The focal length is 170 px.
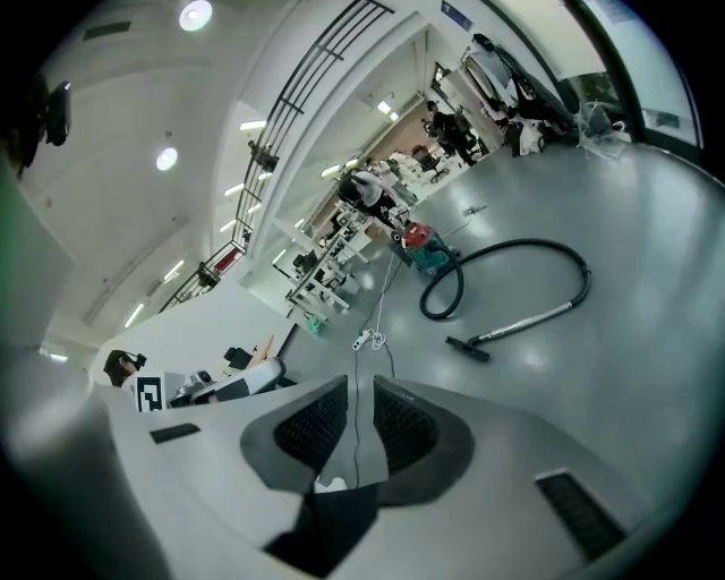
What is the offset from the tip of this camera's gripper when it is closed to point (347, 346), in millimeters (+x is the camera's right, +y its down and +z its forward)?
(-153, 548, 1735)

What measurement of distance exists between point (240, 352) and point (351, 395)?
3225 mm

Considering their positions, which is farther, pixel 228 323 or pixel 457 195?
pixel 228 323

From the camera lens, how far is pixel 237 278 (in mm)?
5287

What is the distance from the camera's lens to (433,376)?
894 millimetres

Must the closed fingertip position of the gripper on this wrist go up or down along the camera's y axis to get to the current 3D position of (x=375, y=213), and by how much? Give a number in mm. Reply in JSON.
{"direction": "up", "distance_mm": 902}

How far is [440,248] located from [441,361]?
792 millimetres

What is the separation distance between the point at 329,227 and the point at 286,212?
4.601ft

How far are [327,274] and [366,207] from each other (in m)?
2.86

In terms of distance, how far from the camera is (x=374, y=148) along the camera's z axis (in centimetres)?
620.5

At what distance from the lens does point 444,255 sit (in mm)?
1338

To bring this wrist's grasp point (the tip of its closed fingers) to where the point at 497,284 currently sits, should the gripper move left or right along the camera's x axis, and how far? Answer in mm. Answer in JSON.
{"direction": "right", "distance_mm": 858}

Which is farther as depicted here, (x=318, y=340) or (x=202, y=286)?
(x=202, y=286)

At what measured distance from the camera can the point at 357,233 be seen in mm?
4166

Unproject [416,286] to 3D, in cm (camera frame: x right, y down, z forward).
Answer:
(51.9, -5.5, 157.8)

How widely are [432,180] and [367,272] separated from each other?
404.3 centimetres

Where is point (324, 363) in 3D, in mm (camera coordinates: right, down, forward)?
(-451, 868, 1972)

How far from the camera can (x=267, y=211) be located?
13.045ft

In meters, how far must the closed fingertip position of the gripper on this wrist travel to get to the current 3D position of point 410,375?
1.08

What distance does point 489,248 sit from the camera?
3.553ft

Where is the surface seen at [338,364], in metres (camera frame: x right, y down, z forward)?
(-0.250, 0.771, 1.733)

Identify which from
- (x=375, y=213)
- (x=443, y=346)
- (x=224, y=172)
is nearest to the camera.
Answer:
(x=443, y=346)

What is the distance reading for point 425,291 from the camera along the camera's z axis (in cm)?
137.9

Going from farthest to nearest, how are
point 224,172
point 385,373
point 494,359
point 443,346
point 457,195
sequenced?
1. point 224,172
2. point 457,195
3. point 385,373
4. point 443,346
5. point 494,359

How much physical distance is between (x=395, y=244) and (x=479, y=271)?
775mm

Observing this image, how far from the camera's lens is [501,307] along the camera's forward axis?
0.81 m

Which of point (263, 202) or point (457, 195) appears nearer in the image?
point (457, 195)
